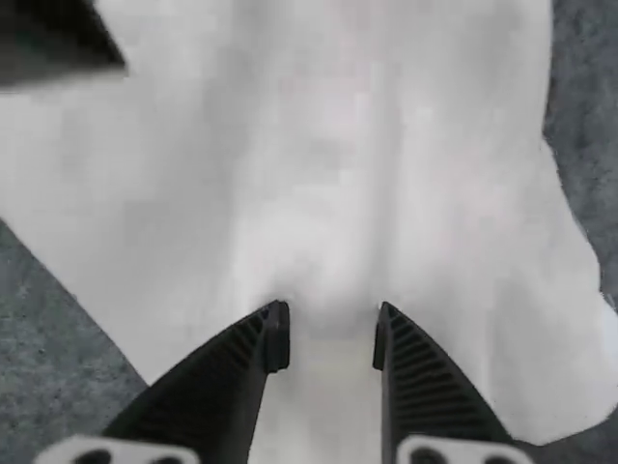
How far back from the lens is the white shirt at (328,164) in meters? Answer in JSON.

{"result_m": 0.135}

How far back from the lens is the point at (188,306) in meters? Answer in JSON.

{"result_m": 0.152}

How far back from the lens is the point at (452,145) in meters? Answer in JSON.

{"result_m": 0.146}

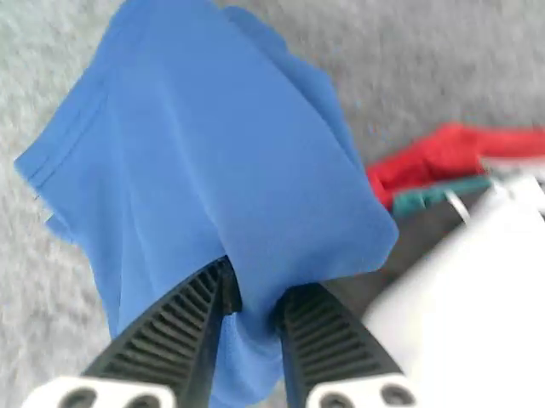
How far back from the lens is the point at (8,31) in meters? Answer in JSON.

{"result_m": 0.215}

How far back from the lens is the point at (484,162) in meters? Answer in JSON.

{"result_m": 0.199}

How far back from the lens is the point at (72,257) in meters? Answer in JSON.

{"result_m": 0.228}

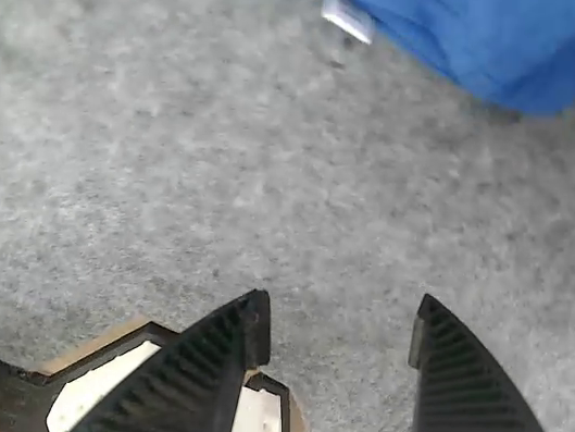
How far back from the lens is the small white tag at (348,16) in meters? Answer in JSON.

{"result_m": 0.144}

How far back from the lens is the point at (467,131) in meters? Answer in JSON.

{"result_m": 0.175}

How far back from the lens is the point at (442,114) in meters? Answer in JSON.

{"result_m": 0.173}

